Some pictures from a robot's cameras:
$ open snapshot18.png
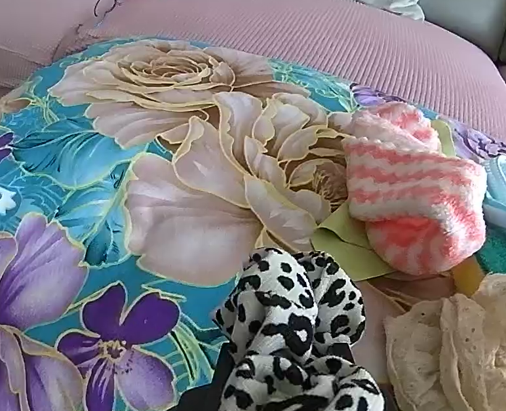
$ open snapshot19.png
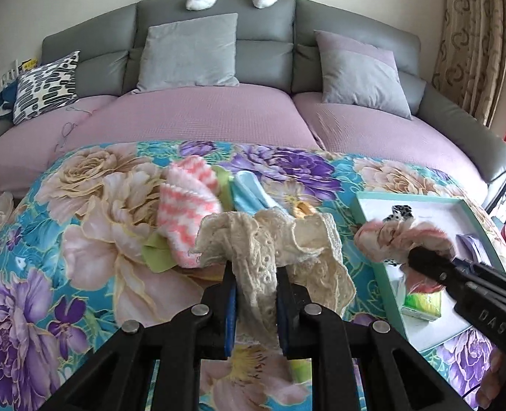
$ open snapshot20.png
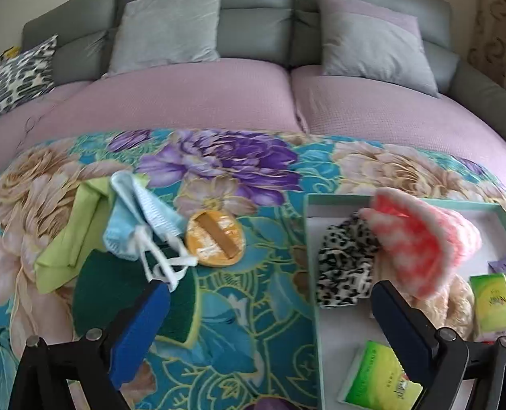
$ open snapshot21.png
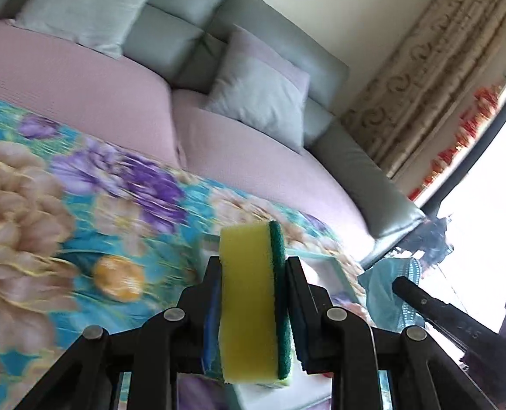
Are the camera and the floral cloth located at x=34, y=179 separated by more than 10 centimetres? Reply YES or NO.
YES
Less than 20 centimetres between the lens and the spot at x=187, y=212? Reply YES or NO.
NO
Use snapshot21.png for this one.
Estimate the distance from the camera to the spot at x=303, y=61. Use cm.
Its depth is about 108.8 centimetres.
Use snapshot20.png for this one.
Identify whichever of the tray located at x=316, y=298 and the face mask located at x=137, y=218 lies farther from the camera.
The face mask is further away.
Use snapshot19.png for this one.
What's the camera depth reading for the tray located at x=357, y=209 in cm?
I'd estimate 28.8 centimetres.
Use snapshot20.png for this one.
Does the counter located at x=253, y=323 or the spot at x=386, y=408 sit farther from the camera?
the counter located at x=253, y=323
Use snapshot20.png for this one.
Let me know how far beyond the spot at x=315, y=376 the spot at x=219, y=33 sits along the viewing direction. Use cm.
It's 56.2 centimetres farther away.
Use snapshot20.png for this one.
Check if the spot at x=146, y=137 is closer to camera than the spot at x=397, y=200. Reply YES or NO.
NO
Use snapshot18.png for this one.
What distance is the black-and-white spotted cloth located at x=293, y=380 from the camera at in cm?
About 8.3 centimetres.
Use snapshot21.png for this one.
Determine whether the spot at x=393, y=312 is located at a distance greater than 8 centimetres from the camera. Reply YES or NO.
YES
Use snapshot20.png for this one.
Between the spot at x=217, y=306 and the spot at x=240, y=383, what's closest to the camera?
The spot at x=240, y=383 is nearer.
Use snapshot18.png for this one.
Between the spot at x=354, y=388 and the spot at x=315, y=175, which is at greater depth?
The more distant is the spot at x=315, y=175.
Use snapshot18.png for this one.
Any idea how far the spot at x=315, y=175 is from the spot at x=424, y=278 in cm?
It comes to 10.7 centimetres.
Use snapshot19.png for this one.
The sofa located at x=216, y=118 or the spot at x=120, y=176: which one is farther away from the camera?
The sofa located at x=216, y=118 lies farther out.
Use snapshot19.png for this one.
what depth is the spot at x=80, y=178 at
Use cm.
I'd say 31.4 centimetres.
